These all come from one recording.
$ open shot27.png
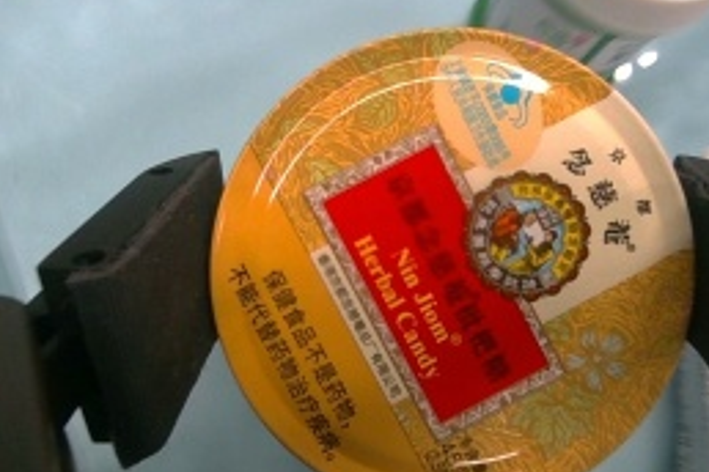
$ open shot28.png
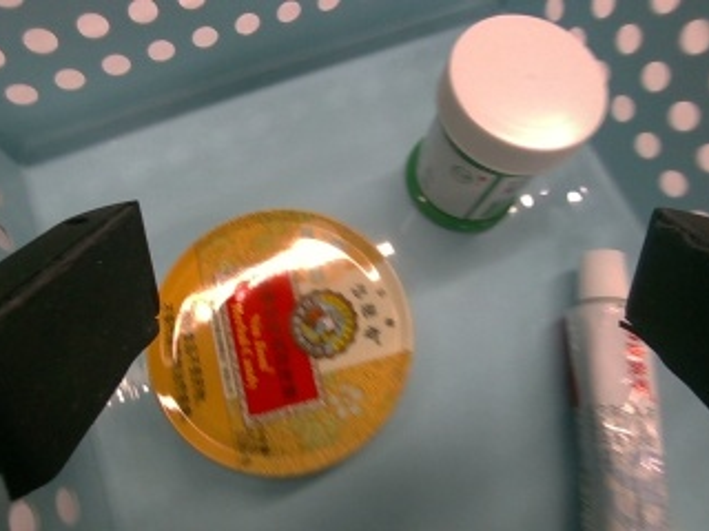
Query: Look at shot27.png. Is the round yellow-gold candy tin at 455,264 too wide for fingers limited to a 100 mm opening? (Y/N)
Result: N
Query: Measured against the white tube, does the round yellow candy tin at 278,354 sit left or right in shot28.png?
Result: left
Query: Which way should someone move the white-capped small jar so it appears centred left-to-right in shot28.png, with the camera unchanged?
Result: left
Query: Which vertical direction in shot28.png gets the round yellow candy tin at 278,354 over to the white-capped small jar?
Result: up
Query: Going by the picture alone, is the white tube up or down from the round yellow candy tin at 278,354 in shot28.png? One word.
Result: down
